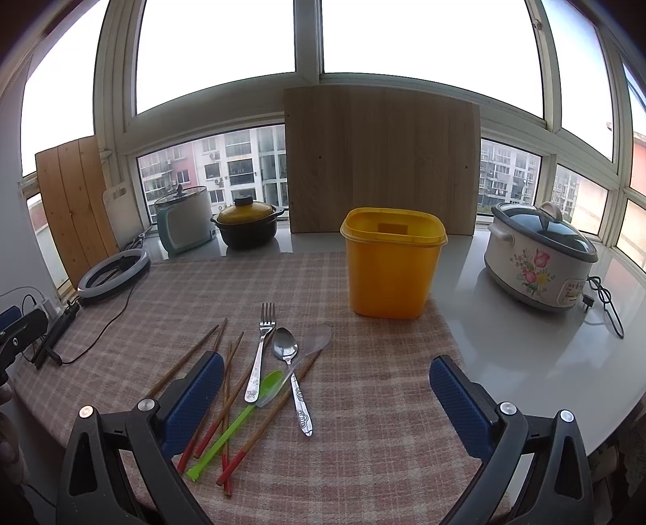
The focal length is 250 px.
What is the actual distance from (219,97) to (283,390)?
75.9 centimetres

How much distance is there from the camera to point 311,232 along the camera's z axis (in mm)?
687

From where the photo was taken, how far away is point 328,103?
20.60 inches

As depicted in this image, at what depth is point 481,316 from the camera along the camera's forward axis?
1.215 feet

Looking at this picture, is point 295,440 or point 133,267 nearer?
point 295,440

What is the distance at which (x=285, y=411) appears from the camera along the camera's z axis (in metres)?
0.255

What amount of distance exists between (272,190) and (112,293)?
1.901 ft

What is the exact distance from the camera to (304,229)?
68.4 centimetres

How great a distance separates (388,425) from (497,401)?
151 millimetres

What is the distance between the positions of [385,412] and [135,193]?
40.36 inches

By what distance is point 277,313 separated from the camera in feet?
1.316

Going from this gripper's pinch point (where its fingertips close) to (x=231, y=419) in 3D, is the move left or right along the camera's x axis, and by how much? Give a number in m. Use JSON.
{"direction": "left", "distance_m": 0.110}

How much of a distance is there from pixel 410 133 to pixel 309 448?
702 millimetres

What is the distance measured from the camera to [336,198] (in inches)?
25.24

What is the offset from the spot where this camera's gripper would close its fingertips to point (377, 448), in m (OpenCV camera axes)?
(0.053, 0.136, 0.081)

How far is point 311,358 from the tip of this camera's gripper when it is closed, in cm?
20.1

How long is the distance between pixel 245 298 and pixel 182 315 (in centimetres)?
12.6

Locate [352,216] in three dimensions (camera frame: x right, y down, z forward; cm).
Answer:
(4.3, -10.1, 37.9)

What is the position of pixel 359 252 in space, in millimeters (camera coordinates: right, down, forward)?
(44, -37, 322)

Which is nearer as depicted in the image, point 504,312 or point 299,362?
point 299,362

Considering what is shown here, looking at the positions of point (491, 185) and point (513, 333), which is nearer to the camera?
point (513, 333)

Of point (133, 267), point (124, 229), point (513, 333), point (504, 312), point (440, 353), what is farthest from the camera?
point (124, 229)

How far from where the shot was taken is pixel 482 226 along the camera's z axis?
28.93 inches

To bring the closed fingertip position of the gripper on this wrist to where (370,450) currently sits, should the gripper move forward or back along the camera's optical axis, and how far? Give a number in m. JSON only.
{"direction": "forward", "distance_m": 0.079}

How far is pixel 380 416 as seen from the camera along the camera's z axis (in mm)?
243

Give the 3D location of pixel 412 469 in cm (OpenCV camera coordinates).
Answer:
(8.7, 18.9, 18.3)

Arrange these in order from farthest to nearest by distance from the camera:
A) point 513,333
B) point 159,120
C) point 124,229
point 124,229, point 159,120, point 513,333
